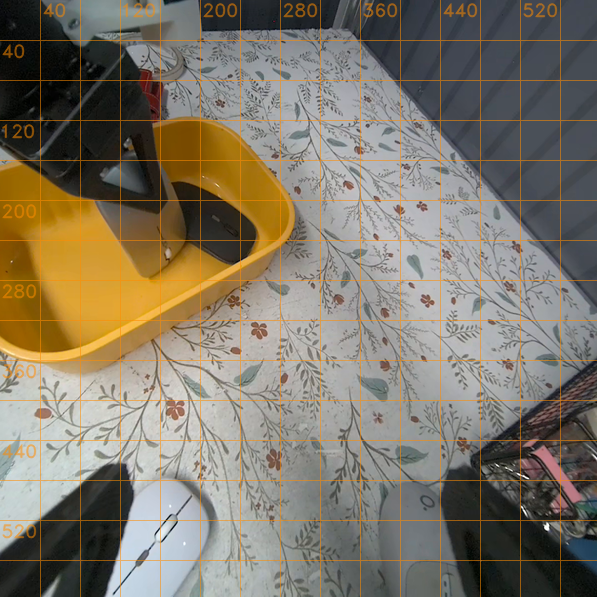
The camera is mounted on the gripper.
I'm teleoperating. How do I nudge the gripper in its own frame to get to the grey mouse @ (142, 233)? 12 cm to the left, 1 cm up and 19 cm forward to reach the grey mouse @ (142, 233).
